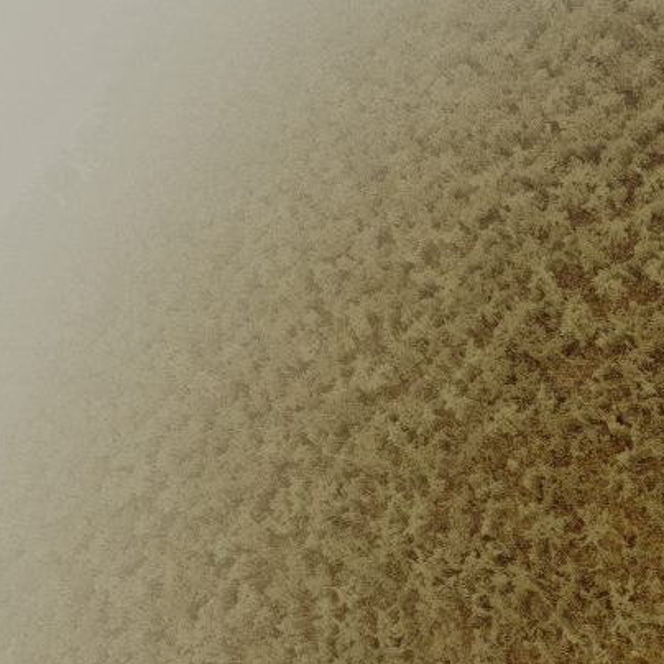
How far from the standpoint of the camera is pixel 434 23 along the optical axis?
44.3ft

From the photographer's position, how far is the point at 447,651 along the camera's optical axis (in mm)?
6829

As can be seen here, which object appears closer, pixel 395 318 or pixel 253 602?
pixel 253 602

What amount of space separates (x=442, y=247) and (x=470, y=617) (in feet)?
19.6

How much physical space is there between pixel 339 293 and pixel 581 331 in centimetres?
524

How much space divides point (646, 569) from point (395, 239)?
6.76m

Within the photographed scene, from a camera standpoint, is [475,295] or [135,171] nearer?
[475,295]

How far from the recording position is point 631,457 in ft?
20.9

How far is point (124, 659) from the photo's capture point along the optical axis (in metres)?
10.3

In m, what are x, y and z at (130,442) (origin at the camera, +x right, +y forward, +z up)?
(-4.89, 13.34, -2.62)

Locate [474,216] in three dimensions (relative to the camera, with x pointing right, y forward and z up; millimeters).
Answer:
(2637, 9480, 2174)

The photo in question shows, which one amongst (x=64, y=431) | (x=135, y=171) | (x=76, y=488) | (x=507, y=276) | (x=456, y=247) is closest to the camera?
(x=507, y=276)

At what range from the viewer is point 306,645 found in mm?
8262

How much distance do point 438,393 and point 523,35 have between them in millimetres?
8190

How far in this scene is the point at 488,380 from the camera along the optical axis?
7.74 m

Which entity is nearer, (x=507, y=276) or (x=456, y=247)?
(x=507, y=276)

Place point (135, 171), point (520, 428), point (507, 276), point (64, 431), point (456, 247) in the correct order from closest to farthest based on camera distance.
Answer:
point (520, 428), point (507, 276), point (456, 247), point (64, 431), point (135, 171)

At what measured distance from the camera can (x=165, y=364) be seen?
46.3 feet

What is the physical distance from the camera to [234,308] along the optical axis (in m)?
13.3

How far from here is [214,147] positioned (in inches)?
737

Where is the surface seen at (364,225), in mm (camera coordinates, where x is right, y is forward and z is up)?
(742, 11830, 2470)

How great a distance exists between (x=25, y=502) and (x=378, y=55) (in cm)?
1611
